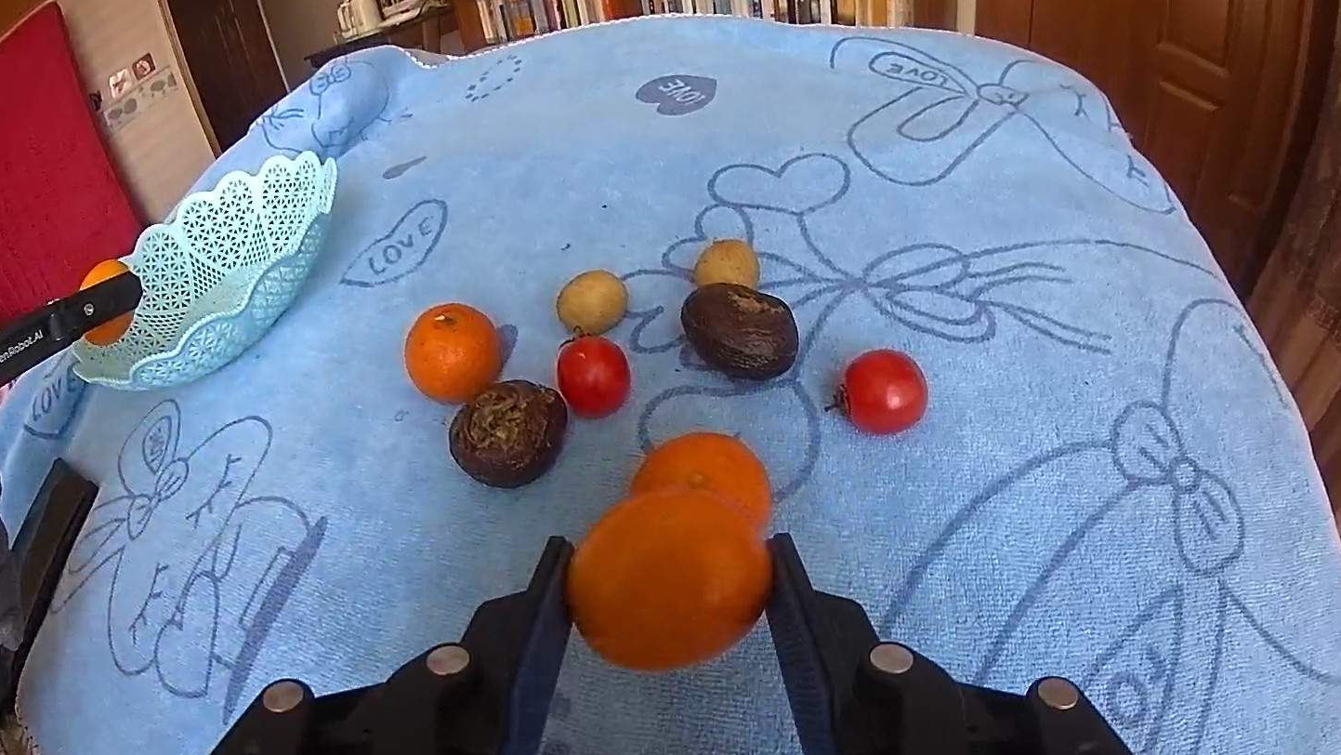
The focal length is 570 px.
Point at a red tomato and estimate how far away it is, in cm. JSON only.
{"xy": [594, 380], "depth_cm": 18.9}
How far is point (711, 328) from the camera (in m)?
0.188
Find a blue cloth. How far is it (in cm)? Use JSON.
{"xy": [1105, 506], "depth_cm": 14.7}
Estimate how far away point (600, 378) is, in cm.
18.9
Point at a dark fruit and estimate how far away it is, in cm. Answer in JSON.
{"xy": [739, 330], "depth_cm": 18.5}
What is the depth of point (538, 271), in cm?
26.4
